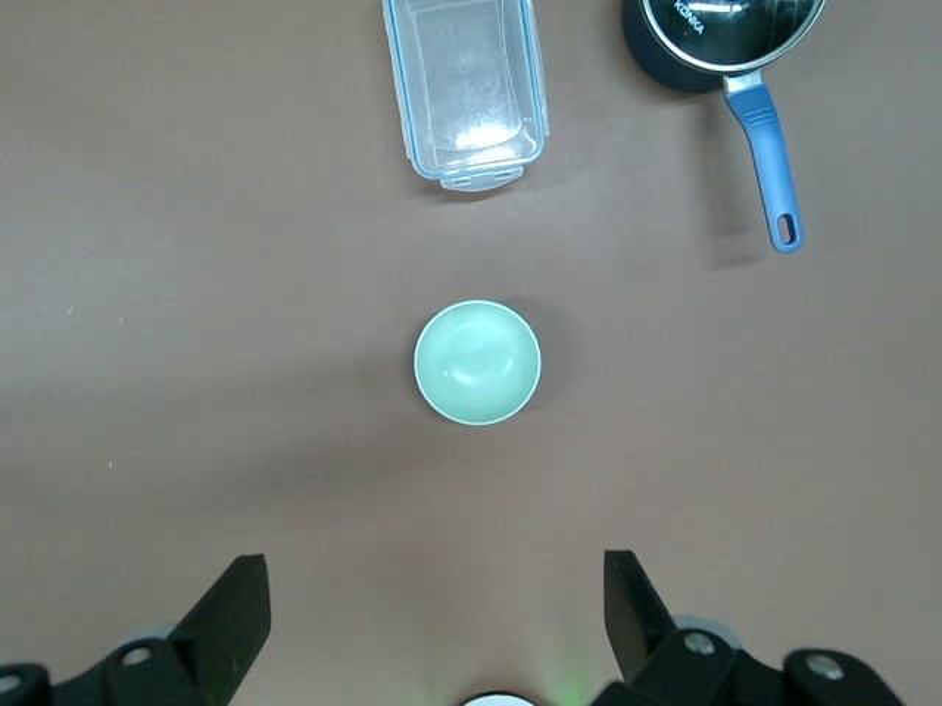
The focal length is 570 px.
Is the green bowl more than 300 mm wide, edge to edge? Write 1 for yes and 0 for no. 0
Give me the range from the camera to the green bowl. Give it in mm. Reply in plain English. The depth of the green bowl is 641 mm.
